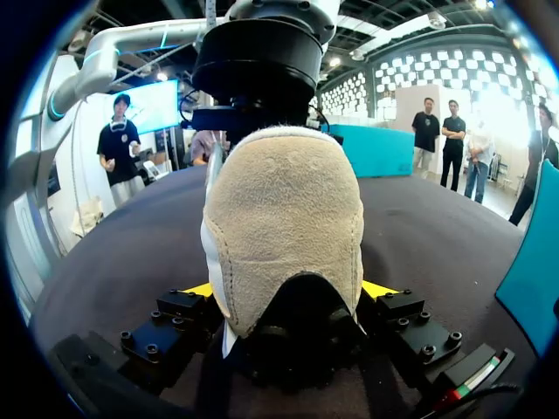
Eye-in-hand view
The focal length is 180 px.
[request] From this vantage point, how far off is the surface at x=438, y=241 in centimetres? Round it.
[reply] 18 cm
[request] Could you estimate how far the surface at x=414, y=219 is from the camera in centimetres? Round it.
[reply] 24 cm
[request] From this vantage point, how far off is the surface at x=312, y=253 in centimetres? Round it.
[reply] 6 cm
[request] Work out how far the surface at x=182, y=216 is from the camera's viewpoint. [centimetres] Round it.
[reply] 29 cm
[request] does the surface at x=352, y=95 sit closer to the lens than the surface at x=165, y=164 does
[reply] No
[request] what depth is the surface at x=218, y=232 at
[centimetres] Round it.
[reply] 6 cm
[request] What's the spatial distance between the surface at x=218, y=232 and the surface at x=414, y=219 in centimetres? Round it.
[reply] 28 cm
